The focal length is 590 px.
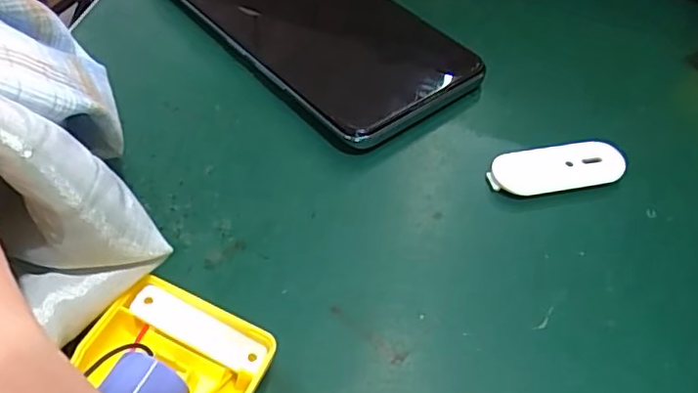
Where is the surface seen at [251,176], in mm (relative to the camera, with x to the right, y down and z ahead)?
(-35, -7, 213)

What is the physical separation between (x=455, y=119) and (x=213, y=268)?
11.1cm

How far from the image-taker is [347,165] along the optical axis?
8.43 inches

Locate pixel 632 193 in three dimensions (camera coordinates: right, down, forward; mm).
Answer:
(101, -1, 210)

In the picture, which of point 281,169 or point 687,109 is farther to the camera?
point 687,109

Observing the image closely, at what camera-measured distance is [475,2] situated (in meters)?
0.288

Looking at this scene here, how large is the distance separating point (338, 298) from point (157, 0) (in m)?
0.176

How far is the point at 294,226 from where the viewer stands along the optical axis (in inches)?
7.65

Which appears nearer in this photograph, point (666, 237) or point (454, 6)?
point (666, 237)

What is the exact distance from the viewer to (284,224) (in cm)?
19.5

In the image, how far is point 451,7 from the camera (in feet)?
0.946

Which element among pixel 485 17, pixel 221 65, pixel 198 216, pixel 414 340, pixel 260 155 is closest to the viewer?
pixel 414 340

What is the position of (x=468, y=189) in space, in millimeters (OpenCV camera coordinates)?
(42, -3, 208)

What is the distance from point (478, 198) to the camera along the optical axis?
206 millimetres

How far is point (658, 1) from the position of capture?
0.303 m

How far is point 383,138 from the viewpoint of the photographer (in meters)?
0.217

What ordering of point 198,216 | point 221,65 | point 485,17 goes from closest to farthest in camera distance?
point 198,216, point 221,65, point 485,17

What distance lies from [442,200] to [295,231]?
52mm

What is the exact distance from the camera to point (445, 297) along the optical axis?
18.1 centimetres

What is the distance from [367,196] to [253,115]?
59mm

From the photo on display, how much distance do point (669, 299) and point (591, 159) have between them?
5.6 cm

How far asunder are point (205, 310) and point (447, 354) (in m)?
0.069

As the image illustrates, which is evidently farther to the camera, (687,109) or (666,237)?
(687,109)
